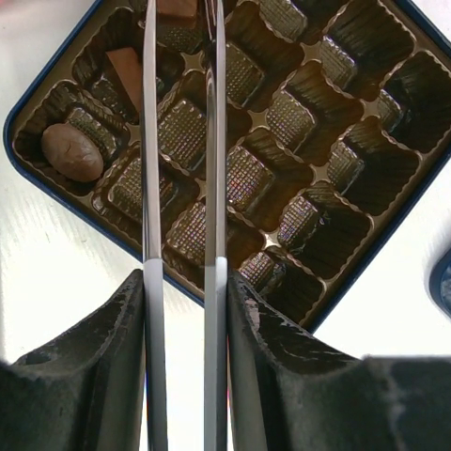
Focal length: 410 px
(1) Moving sideways at a steady speed, the tray seen at x=356, y=91 would exit the picture slowest by heading which way, right or left?
A: left
B: right
Solution: A
(2) If the tray seen at x=356, y=91 were pushed to the right in the image, would it end up nearer the photo's centre?
A: yes
B: no
Solution: B
(3) Pulling the chocolate seen at x=73, y=157 to centre it in the picture: is the leading edge its left or right side?
A: right
B: left
Solution: A
